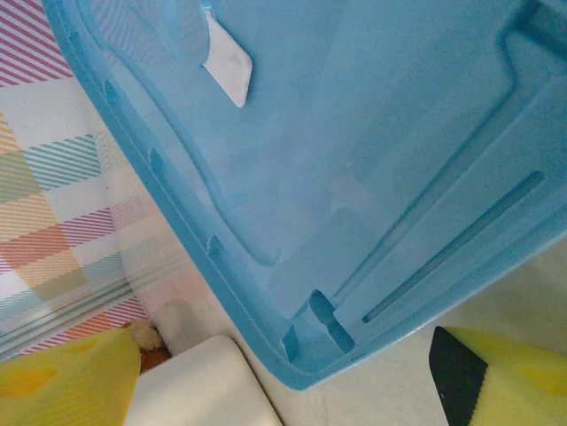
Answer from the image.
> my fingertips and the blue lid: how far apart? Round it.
~0.05 m
